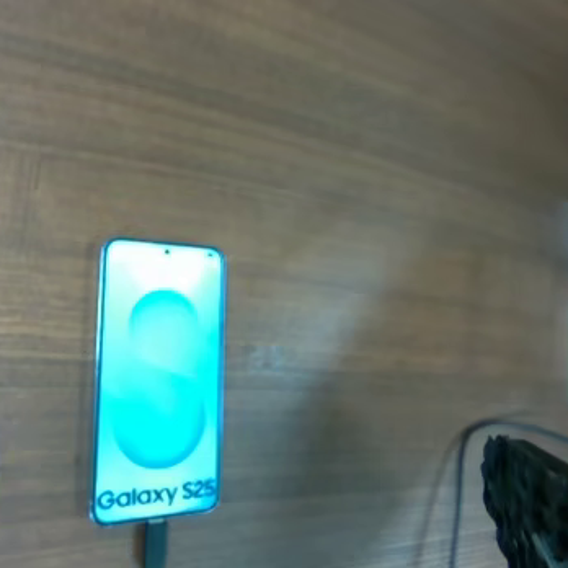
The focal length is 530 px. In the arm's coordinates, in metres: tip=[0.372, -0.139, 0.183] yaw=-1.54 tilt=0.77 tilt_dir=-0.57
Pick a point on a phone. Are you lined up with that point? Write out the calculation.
Phone: at (160, 296)
Going straight down, the gripper lands at: (62, 394)
Gap right in the image: about 0.047 m
Gap up in the image: about 0.052 m
Image right, in the arm's axes = (cos(yaw), sin(yaw)) = (cos(-1.54), sin(-1.54)) = (0.031, -1.000)
Image up, in the arm's axes = (-sin(yaw), cos(yaw)) = (1.000, 0.031)
Move = gap right * image right + gap up * image up = 0.047 * (0.031, -1.000) + 0.052 * (1.000, 0.031) = (0.053, -0.045) m
New position = tip + move = (0.372, -0.139) + (0.053, -0.045) = (0.425, -0.184) m
Distance to move = sqrt(0.053^2 + (-0.045)^2) = 0.070 m
Lined up (within 0.02 m)? 0.070 >= 0.02, so no
